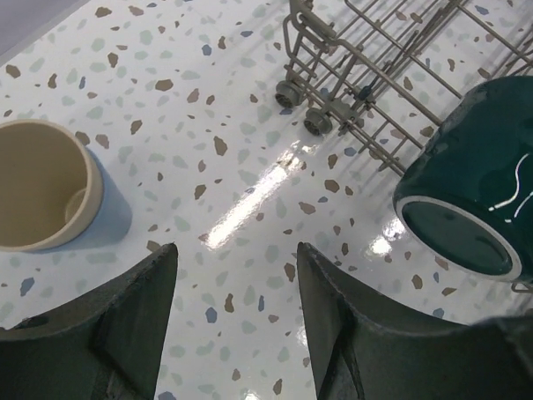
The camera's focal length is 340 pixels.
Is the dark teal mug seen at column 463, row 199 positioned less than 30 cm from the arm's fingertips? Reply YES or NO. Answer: YES
